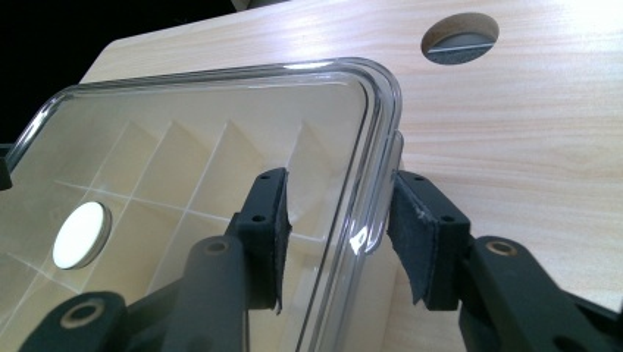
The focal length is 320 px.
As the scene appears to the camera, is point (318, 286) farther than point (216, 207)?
No

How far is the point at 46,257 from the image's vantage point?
0.813 ft

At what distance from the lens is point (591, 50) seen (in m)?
0.178

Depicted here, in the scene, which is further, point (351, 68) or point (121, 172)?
point (121, 172)

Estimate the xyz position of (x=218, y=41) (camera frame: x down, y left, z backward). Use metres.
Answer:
(-0.154, 0.106, -0.365)

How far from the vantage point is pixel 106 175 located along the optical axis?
0.245 m

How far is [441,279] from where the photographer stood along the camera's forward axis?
74mm

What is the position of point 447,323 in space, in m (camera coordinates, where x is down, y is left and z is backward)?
(0.069, -0.064, -0.148)

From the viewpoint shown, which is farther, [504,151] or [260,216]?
[504,151]

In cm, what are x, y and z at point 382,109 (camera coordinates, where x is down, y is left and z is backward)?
(-2.1, -2.3, -10.2)

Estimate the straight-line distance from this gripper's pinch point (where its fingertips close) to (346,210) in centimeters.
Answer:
2.2

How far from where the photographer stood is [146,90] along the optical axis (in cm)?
21.2

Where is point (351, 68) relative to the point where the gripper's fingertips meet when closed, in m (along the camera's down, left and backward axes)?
(-0.048, -0.007, -0.010)

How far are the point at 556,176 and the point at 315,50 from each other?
0.205m

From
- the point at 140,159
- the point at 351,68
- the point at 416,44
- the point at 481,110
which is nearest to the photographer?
the point at 351,68

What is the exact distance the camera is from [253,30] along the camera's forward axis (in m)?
0.343

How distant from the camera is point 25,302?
0.211 metres

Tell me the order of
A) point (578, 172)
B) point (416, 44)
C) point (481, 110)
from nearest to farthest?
point (578, 172)
point (481, 110)
point (416, 44)

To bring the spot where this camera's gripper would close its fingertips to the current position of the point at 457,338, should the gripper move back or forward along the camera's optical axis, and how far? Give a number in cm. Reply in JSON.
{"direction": "forward", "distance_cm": 3.1}

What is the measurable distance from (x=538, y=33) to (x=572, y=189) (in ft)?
0.351

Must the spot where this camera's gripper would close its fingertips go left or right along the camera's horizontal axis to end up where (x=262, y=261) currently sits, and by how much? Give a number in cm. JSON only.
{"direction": "left", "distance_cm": 2.0}

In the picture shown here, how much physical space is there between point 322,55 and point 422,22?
0.083 meters

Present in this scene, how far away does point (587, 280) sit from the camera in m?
0.134

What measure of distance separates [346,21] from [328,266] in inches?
10.10

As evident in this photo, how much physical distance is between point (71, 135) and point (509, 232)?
322 mm

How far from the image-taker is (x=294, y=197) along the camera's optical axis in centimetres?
16.7

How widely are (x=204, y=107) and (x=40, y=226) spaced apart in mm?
180
